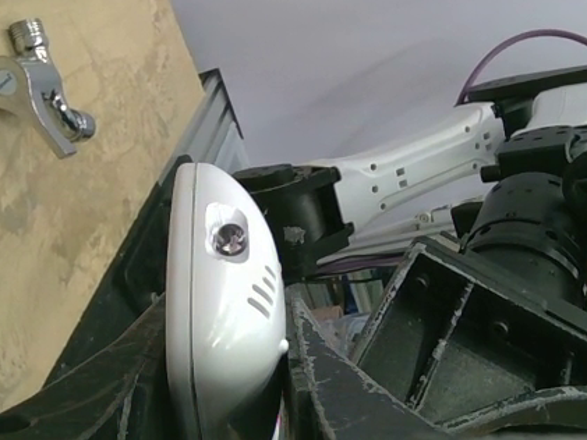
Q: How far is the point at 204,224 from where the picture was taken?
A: approximately 10.6 centimetres
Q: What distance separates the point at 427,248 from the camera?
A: approximately 21.0 centimetres
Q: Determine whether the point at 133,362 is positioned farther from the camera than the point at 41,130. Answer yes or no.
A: no
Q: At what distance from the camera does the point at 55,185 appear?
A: approximately 37.7 centimetres
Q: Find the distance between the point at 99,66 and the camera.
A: approximately 46.3 centimetres
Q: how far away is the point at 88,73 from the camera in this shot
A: approximately 44.5 centimetres
